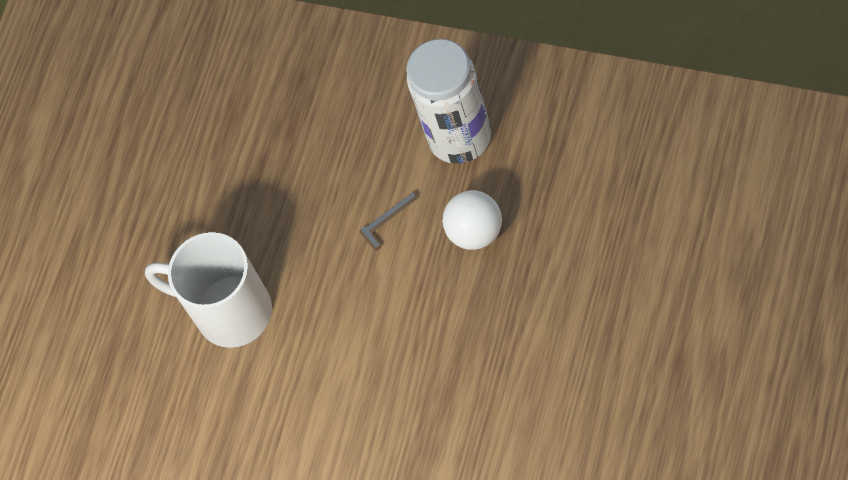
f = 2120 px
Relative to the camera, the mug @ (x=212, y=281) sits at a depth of 6.8 ft.
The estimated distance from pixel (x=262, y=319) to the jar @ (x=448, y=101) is 0.9 ft.
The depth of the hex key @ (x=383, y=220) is 6.8 ft.
